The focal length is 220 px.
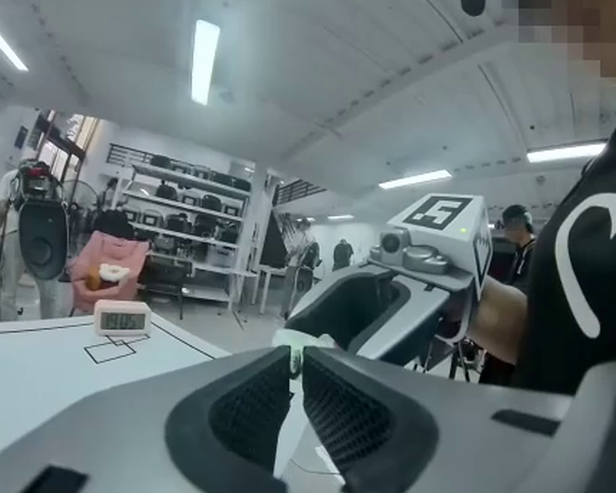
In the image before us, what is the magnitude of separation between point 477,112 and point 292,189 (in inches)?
179.27

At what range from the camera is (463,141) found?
238.6 cm

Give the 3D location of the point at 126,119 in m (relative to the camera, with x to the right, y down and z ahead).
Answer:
(-3.274, -2.340, 2.859)

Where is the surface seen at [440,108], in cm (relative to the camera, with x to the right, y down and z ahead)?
(148.0, -151.2, 196.6)

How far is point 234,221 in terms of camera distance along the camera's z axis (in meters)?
3.493

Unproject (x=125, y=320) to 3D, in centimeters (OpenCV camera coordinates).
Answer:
(-43.6, 18.1, 40.7)

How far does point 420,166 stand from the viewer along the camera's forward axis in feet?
10.856

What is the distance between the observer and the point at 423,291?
15.4 cm

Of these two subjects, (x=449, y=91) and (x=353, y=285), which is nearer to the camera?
(x=353, y=285)

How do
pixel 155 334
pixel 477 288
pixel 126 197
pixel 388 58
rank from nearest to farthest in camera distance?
pixel 477 288 → pixel 155 334 → pixel 388 58 → pixel 126 197

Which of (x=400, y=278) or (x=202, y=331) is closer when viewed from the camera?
(x=400, y=278)

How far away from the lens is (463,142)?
241.0cm

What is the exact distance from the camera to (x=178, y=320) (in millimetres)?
2337

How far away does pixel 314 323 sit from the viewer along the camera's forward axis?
0.172 metres

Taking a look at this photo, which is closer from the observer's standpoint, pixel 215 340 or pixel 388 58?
pixel 388 58

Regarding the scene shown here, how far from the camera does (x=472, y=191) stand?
359.9cm

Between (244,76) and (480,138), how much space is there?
2.967 m

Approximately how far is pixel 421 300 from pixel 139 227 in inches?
138.18

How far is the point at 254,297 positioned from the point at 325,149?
2.874 m

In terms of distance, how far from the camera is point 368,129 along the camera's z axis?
103.71 inches

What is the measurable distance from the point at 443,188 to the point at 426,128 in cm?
189.6

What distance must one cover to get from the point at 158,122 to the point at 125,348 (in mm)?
4199

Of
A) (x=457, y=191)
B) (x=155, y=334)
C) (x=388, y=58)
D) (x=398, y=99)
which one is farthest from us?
(x=457, y=191)
